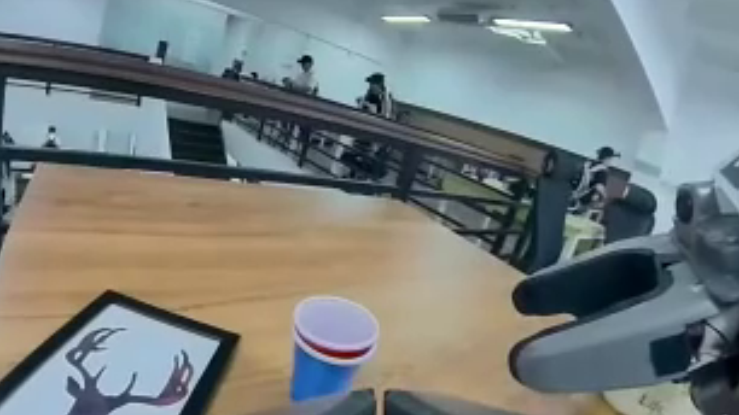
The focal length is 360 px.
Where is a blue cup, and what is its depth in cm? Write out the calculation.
Position in the image: (332, 346)
Opposite edges: (293, 349), (375, 349)
Apparent size = 375 - 293 = 82 px
Actual size ~ 6.7 cm
Distance = focal length * actual size / apparent size = 360 * 6.7 / 82 = 29.4 cm
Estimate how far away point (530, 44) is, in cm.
521.7
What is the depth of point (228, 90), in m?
0.851
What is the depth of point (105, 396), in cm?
23.0
